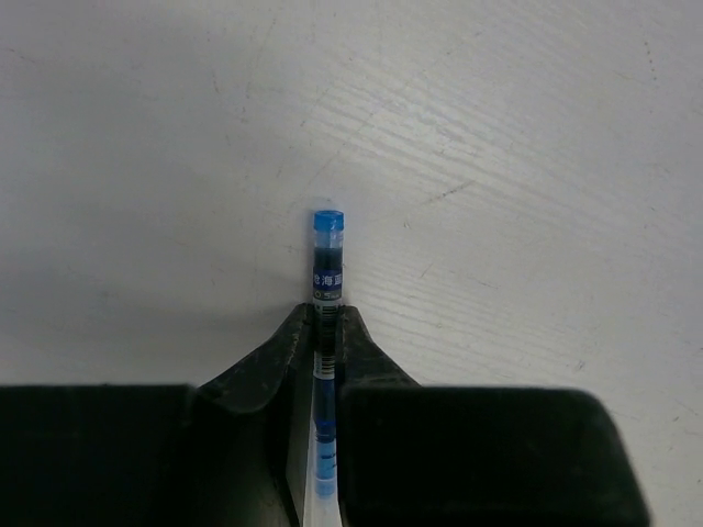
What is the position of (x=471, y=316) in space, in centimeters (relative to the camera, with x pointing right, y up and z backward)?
(4.7, -1.8, -15.9)

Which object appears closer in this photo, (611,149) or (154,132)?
(154,132)

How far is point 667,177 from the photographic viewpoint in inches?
6.04

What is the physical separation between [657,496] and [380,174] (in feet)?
0.703

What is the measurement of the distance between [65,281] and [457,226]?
4.99 inches

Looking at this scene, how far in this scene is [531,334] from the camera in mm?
166

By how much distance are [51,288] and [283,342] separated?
0.262 feet

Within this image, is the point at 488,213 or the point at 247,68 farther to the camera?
the point at 488,213

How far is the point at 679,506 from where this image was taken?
0.215 meters

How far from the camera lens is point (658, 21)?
0.135 meters

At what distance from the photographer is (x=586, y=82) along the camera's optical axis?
13.7cm

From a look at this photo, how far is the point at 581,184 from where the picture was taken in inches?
5.87

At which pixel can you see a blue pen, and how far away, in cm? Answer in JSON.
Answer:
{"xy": [326, 273], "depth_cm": 13.8}

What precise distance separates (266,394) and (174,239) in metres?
0.075

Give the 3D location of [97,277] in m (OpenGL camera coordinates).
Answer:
(-0.076, -0.003, -0.133)

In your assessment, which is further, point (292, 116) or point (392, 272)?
point (392, 272)

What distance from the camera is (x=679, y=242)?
163mm

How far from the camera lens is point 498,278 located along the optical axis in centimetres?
15.6
